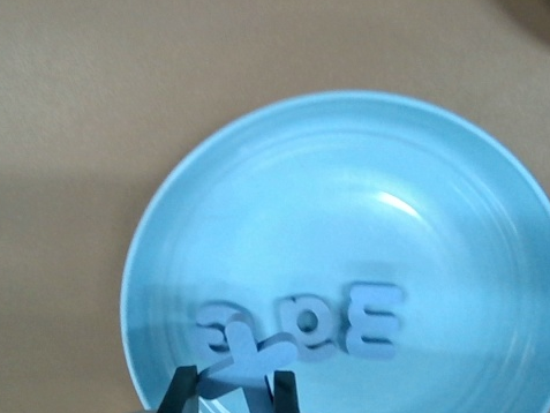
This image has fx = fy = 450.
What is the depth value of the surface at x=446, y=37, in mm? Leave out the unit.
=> 206
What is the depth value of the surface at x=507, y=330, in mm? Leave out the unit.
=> 205
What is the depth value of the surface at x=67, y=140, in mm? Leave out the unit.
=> 213
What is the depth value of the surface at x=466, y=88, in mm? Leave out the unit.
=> 208
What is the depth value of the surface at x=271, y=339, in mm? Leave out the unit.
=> 151
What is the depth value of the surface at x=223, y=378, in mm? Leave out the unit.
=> 151
